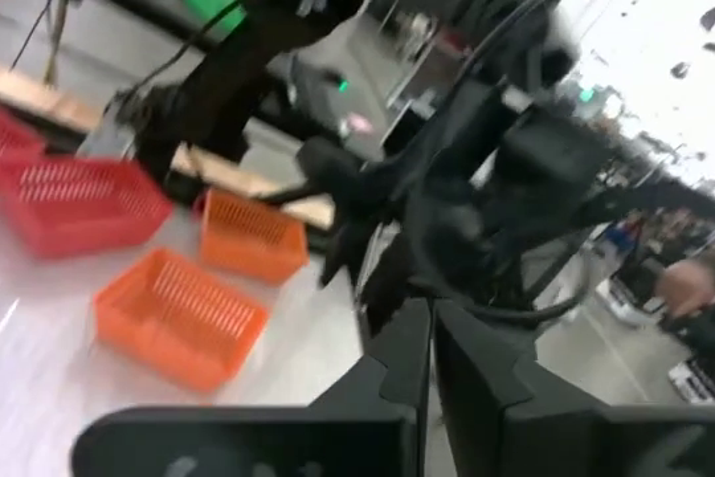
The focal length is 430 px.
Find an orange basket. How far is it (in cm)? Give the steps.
Position in the image: (175, 318)
Edges: (149, 363), (203, 272)
Apparent size = √((203 − 149)² + (363 − 272)²) = 106 px
True size ≈ 11.6 cm
Depth = focal length × true size ÷ apparent size = 430 × 11.6 ÷ 106 = 47.1 cm
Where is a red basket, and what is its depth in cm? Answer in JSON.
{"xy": [88, 206], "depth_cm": 53.4}
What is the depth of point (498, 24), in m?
0.309
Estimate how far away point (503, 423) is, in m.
0.058
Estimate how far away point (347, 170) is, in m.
0.317
